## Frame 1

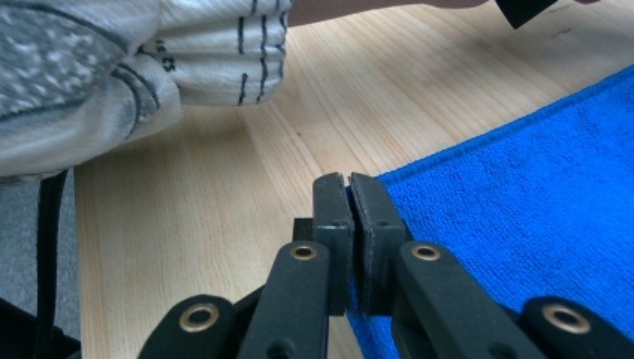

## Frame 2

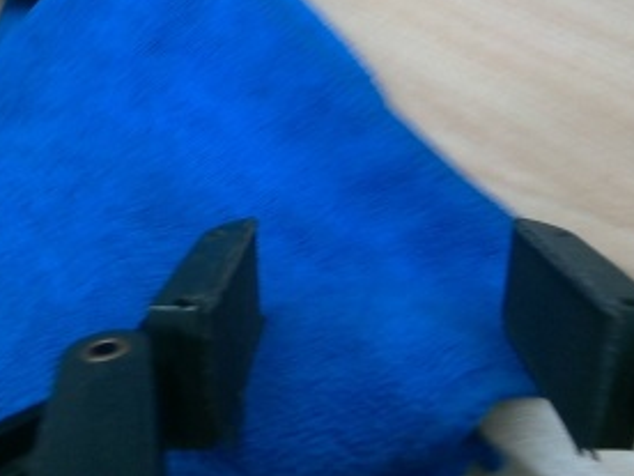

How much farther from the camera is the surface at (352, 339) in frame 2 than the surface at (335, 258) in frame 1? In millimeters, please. 21 millimeters.
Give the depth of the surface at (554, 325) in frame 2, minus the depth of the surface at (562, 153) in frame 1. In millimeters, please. -78 millimeters.
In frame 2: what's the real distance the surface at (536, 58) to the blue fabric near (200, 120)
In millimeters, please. 111 millimeters.
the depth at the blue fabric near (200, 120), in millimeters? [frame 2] 155 millimeters.
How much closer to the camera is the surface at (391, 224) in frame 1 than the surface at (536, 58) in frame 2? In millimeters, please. 83 millimeters.
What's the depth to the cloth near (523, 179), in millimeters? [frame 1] 150 millimeters.
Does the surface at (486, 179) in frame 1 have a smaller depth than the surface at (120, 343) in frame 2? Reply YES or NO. NO.
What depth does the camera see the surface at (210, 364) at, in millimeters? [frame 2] 70 millimeters.
